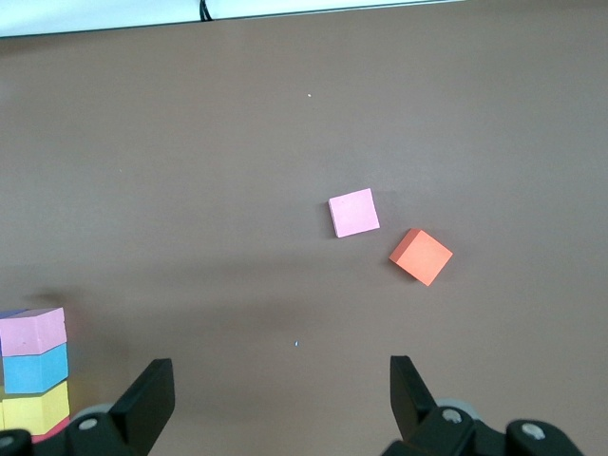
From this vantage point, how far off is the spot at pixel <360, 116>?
Roughly 59.5 cm.

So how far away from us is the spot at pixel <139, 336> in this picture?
Roughly 62.4 cm.

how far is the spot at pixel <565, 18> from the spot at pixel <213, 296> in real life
Roughly 72.0 cm.

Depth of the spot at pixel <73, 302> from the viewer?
Roughly 62.7 cm.

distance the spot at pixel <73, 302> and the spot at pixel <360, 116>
Roughly 57.9 cm.

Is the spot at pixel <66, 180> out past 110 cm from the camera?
Nope.

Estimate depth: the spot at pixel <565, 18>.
Roughly 57.4 cm.

